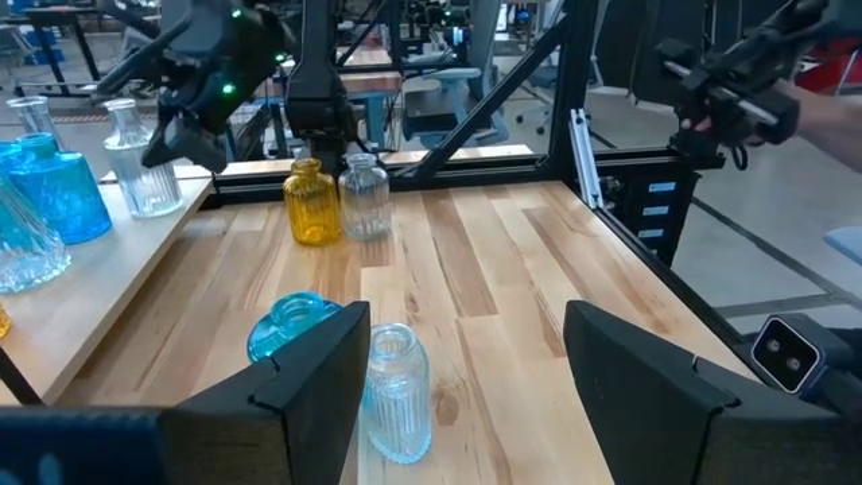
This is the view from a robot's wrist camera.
If a rail moved the gripper sideways until it reached the amber vase at pixel (310, 186), would it carry the gripper left or right in the camera image?

left

Does `assert z(the amber vase at pixel (310, 186)) <= z(the toppled teal vase at pixel (301, 310))` pass, with z the distance along the camera's optical axis?

no

With image rows numbered from the top starting at zero, is the row number of the toppled teal vase at pixel (301, 310) smaller than that of the amber vase at pixel (310, 186)?

no

Suppose someone insists the toppled teal vase at pixel (301, 310) is not farther from the camera than the amber vase at pixel (310, 186). Are they wrong or right?

right

Printing this photo line by line beginning at the top, would the amber vase at pixel (310, 186) start printing later than the toppled teal vase at pixel (301, 310)?

no

